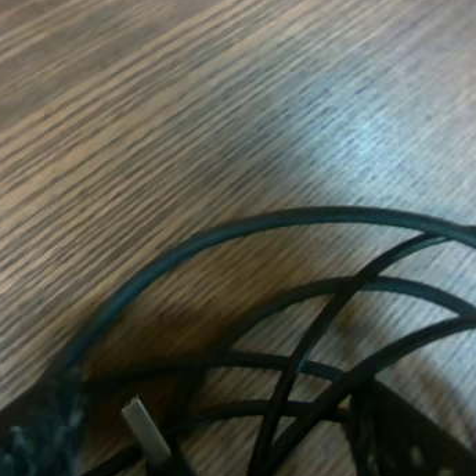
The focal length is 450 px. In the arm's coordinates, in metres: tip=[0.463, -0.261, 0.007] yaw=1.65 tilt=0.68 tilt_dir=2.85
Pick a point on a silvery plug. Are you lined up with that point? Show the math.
Silvery plug: pixel (141, 426)
Going straight down, the gripper lands at: (199, 380)
Offset right in the picture: about -0.014 m
Offset up in the picture: about -0.009 m
Picture right, in the arm's axes = (cos(yaw), sin(yaw)) = (cos(1.65), sin(1.65)) = (-0.079, 0.997)
Picture up, in the arm's axes = (-sin(yaw), cos(yaw)) = (-0.997, -0.079)
Move = offset right * picture right + offset up * picture up = -0.014 * (-0.079, 0.997) + (-0.009) * (-0.997, -0.079) = (0.010, -0.013) m
Target = tip + move = (0.463, -0.261) + (0.010, -0.013) = (0.473, -0.274) m
Distance to move = sqrt(0.010^2 + (-0.013)^2) = 0.016 m
Lined up (within 0.02 m)? 0.016 < 0.02, so yes
